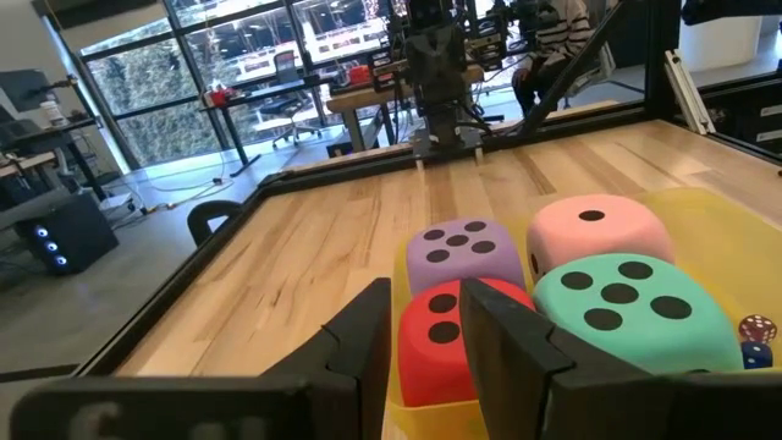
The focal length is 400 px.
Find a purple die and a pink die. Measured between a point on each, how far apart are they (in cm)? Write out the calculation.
Purple die: at (466, 248), depth: about 28.4 cm
Pink die: at (595, 224), depth: about 27.4 cm
Offset across the image: about 9.0 cm
Depth offset = 28.4 - 27.4 = 1.0 cm
Distance = sqrt(offset across the image^2 + depth offset^2) = sqrt(9.0^2 + 1.0^2) = 9.1 cm
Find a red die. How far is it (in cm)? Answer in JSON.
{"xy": [435, 380], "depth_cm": 19.4}
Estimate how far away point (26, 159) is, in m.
3.04
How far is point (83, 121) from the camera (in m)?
3.99
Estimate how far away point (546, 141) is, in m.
0.70
